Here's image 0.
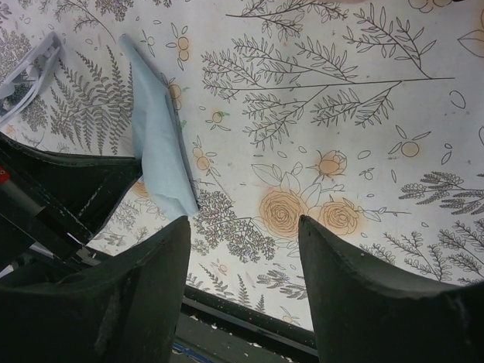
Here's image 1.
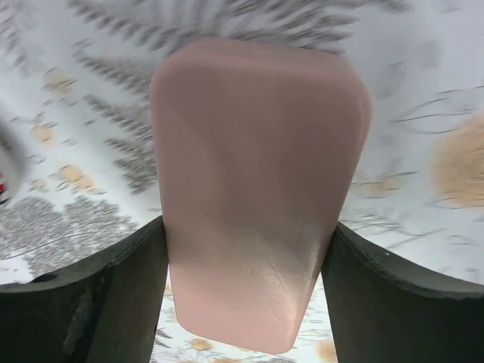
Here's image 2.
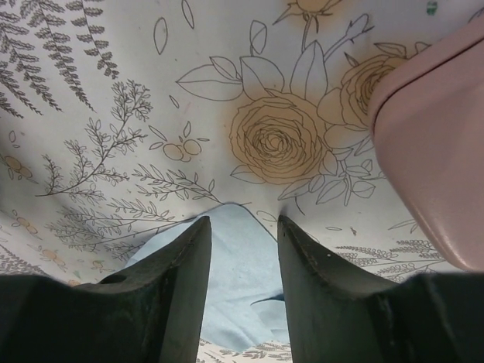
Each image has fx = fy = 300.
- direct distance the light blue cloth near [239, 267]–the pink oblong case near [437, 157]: 130 mm
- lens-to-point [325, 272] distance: 78 mm
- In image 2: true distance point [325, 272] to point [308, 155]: 57 mm
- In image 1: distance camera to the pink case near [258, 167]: 103 mm
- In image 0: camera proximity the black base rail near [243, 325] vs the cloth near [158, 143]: the cloth
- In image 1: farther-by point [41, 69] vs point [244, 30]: 21 mm
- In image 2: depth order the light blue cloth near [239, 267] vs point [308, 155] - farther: the light blue cloth near [239, 267]
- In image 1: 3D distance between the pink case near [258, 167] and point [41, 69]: 103 mm
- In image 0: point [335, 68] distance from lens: 178 mm
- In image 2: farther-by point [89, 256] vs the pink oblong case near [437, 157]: 143 mm
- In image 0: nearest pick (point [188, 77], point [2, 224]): point [2, 224]
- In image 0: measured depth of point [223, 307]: 310 mm
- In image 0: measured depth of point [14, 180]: 179 mm
